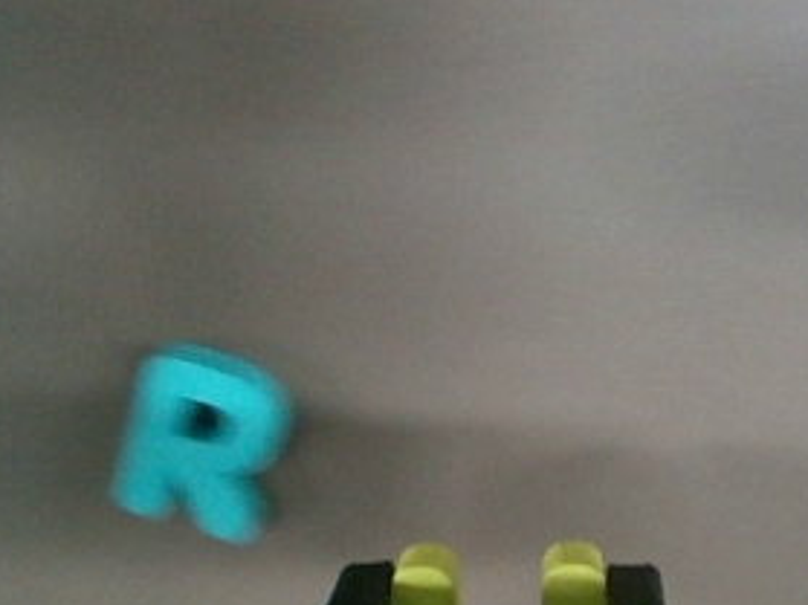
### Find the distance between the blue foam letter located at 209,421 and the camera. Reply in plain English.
The range from the camera to the blue foam letter located at 209,421 is 8.3in.

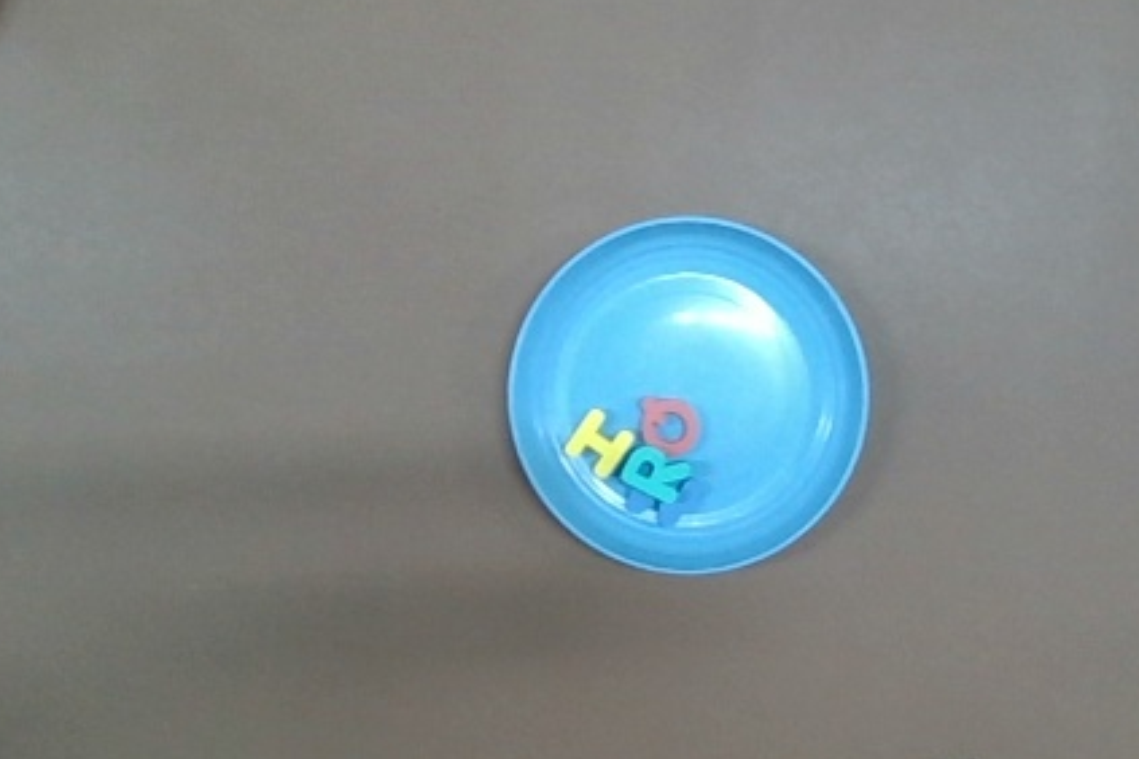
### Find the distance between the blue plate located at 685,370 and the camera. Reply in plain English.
The range from the camera to the blue plate located at 685,370 is 23.2in.

